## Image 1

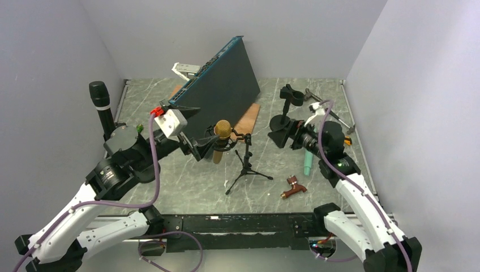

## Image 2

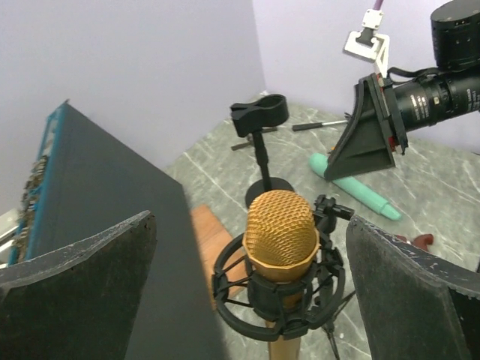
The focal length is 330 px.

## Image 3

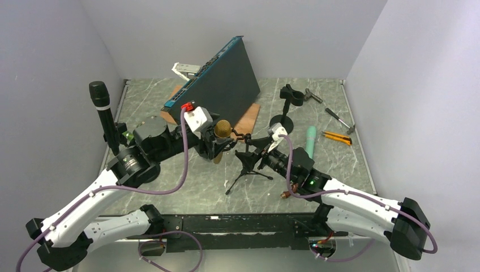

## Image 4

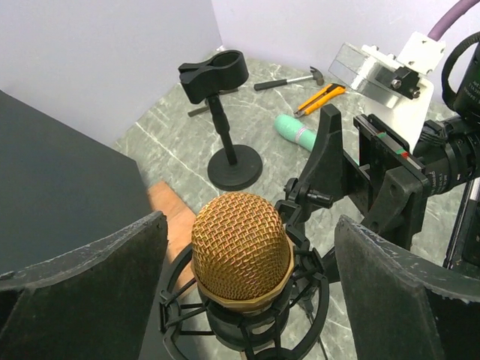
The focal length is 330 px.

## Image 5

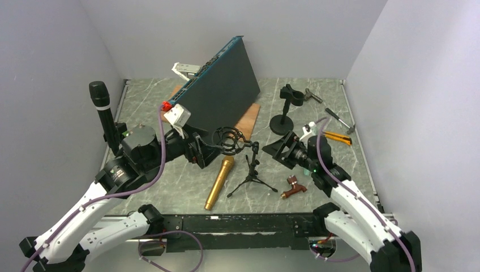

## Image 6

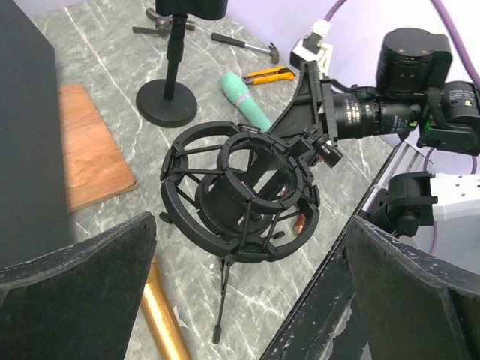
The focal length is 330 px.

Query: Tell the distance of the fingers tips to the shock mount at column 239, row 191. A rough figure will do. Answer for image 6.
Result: 19 mm
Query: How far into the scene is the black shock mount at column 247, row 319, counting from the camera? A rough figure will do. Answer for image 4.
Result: 158 mm
